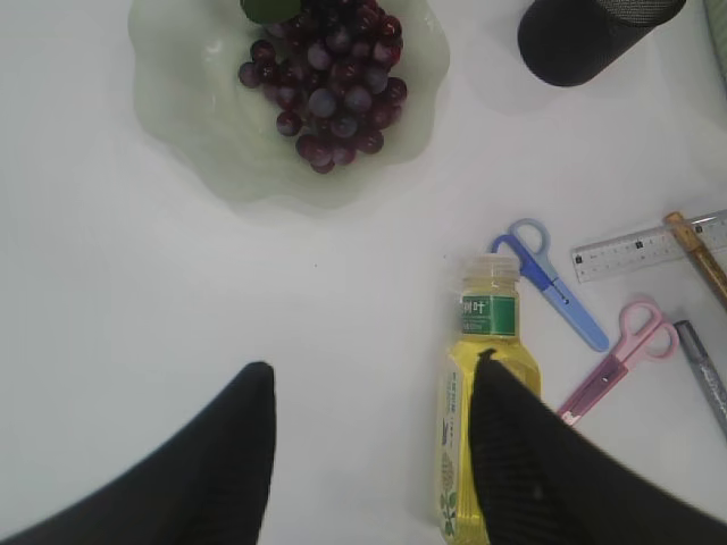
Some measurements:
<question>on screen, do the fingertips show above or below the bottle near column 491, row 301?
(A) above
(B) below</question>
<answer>(B)</answer>
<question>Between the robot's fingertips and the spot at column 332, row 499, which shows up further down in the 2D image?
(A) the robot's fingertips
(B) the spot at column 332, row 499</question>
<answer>(B)</answer>
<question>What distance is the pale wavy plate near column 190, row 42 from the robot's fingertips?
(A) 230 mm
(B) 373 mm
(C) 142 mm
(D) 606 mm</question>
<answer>(B)</answer>
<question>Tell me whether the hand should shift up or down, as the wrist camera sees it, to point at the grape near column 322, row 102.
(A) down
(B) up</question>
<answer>(B)</answer>
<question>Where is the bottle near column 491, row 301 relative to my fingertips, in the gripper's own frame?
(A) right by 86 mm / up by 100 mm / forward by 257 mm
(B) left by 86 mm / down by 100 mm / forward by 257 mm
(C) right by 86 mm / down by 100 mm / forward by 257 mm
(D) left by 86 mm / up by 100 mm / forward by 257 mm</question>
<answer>(C)</answer>
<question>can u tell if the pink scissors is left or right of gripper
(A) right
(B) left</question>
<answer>(A)</answer>
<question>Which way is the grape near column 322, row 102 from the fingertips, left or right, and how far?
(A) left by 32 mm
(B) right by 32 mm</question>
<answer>(A)</answer>
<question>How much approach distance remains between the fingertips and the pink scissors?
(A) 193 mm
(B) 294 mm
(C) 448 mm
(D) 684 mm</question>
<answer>(B)</answer>
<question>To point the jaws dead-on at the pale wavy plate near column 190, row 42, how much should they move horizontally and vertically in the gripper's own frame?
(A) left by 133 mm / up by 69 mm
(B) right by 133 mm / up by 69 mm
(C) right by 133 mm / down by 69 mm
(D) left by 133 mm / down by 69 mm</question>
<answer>(A)</answer>
